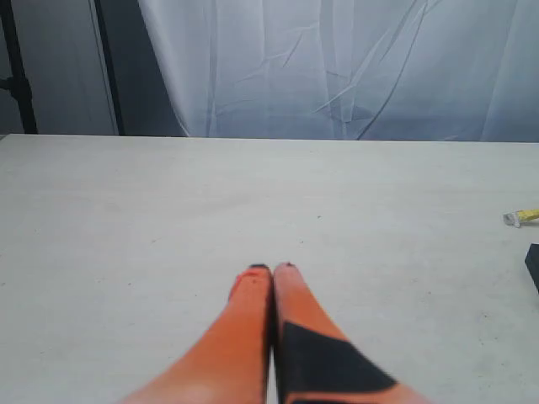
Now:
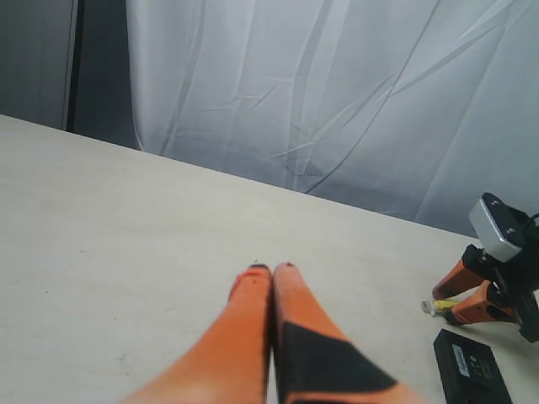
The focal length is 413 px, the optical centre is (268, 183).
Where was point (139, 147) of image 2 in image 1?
[184, 134]
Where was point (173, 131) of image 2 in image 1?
[213, 110]
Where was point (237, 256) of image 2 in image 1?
[300, 215]
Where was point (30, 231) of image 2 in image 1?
[105, 233]
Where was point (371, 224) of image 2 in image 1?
[434, 153]
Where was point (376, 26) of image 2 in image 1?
out of view
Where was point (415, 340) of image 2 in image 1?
[503, 261]
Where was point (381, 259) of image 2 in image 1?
[451, 187]
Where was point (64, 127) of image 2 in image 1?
[115, 131]
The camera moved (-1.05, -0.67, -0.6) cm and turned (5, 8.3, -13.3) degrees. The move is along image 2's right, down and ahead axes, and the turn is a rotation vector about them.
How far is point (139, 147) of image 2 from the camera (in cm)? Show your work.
Same point in image 1: (184, 134)
Lens distortion: small
Corrected for the turn = (184, 134) rotated by (-5, -8.3, 13.3) degrees = (131, 143)
Parallax in x = 131 - 139 = -8 px, too small to triangulate
Estimated depth: about 75.0 cm
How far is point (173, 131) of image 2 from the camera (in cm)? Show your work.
Same point in image 1: (213, 110)
Lens distortion: small
Corrected for the turn = (213, 110) rotated by (-5, -8.3, 13.3) degrees = (167, 127)
Parallax in x = 167 - 173 = -6 px, too small to triangulate
Estimated depth: about 73.7 cm
